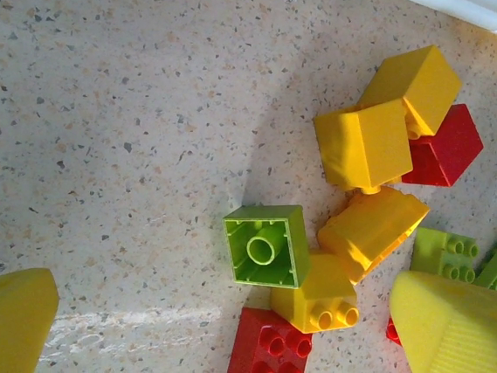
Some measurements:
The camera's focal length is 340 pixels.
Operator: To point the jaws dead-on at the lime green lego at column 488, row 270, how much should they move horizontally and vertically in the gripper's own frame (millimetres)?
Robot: 194 millimetres to the right, then 108 millimetres down.
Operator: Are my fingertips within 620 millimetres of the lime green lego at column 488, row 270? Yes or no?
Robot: Yes.
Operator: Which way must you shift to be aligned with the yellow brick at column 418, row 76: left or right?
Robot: Right.
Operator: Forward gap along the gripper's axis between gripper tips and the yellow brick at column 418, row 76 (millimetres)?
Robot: Approx. 111 millimetres.
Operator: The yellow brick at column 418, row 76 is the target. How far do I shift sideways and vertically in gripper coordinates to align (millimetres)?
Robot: 102 millimetres to the right, then 33 millimetres up.
